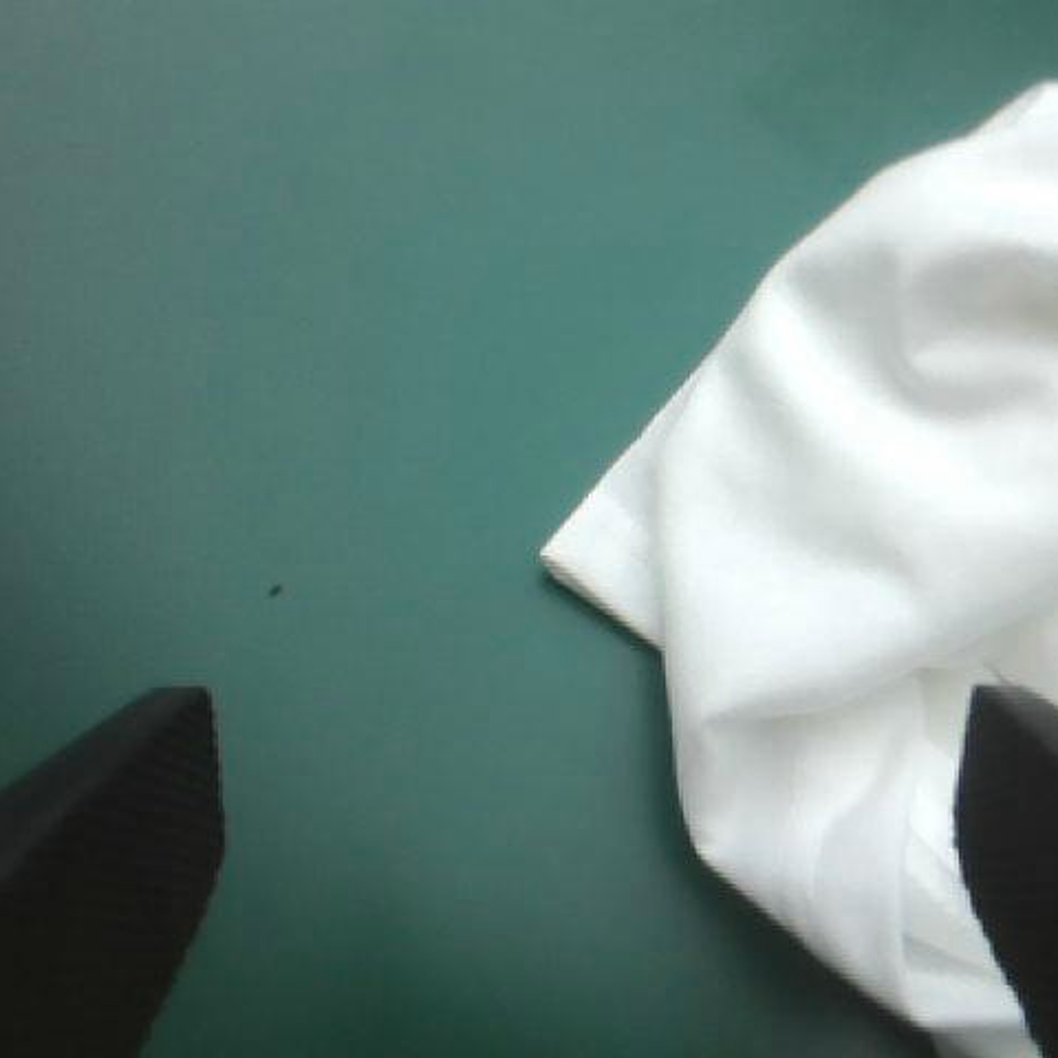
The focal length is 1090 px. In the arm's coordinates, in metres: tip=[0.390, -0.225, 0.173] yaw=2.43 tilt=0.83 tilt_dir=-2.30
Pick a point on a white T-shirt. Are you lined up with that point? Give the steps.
White T-shirt: pixel (818, 527)
Going straight down, the gripper lands at: (590, 874)
Error right in the image: about 0.048 m
Error up in the image: about 0.064 m
Image right, in the arm's axes = (cos(yaw), sin(yaw)) = (cos(2.43), sin(2.43)) = (-0.757, 0.653)
Image up, in the arm's axes = (-sin(yaw), cos(yaw)) = (-0.653, -0.757)
Move = error right * image right + error up * image up = 0.048 * (-0.757, 0.653) + 0.064 * (-0.653, -0.757) = (-0.078, -0.017) m
Goal = tip + move = (0.390, -0.225) + (-0.078, -0.017) = (0.312, -0.242) m
Distance to move = sqrt((-0.078)^2 + (-0.017)^2) = 0.080 m
Lined up (within 0.02 m)? 0.080 >= 0.02, so no
